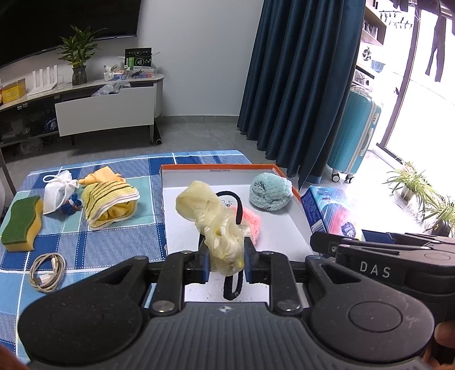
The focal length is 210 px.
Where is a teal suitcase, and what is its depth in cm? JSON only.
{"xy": [352, 142], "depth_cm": 111.6}
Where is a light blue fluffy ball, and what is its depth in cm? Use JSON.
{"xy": [270, 191], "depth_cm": 34.1}
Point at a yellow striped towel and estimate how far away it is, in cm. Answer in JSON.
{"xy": [109, 203], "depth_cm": 25.7}
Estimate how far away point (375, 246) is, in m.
0.105
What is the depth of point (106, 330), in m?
0.043
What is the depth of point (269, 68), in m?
1.212
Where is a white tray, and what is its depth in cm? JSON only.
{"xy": [298, 228], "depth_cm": 34.3}
